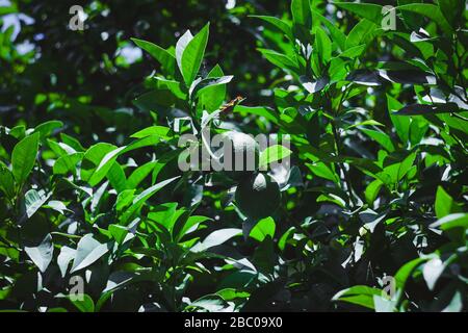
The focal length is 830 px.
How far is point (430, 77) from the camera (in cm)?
98.7
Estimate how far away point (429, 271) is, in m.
0.792
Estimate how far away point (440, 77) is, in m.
0.998
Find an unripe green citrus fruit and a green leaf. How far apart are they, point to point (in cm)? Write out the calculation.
Unripe green citrus fruit: at (240, 155), depth ≈ 91.9 cm
Green leaf: at (429, 109), depth ≈ 95.8 cm
Difference in the image plane ≈ 22.3 cm
Depth difference = 95.8 − 91.9 = 3.9 cm
Total distance = √(difference in the image plane² + depth difference²) = √(22.3² + 3.9²) = 22.6 cm
